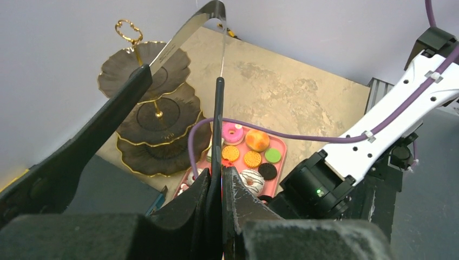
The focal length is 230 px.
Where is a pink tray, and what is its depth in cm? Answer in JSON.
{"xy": [276, 143], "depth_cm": 65.2}
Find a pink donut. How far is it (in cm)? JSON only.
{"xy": [231, 129], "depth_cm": 64.1}
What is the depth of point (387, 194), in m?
0.57
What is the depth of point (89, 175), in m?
0.53
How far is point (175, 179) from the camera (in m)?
0.58
